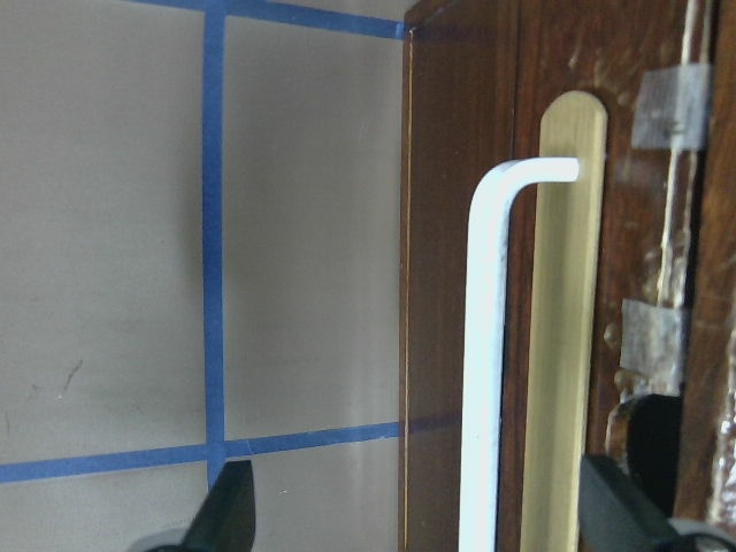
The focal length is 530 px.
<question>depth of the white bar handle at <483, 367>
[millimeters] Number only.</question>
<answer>170</answer>
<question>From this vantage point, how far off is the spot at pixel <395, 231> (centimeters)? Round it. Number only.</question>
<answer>32</answer>
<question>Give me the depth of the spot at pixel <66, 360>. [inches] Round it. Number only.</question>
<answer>11</answer>
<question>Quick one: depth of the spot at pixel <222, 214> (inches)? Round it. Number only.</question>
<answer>11</answer>
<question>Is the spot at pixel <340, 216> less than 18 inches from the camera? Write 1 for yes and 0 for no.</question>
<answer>1</answer>
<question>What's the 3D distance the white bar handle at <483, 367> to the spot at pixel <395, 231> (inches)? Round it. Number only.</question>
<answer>6</answer>
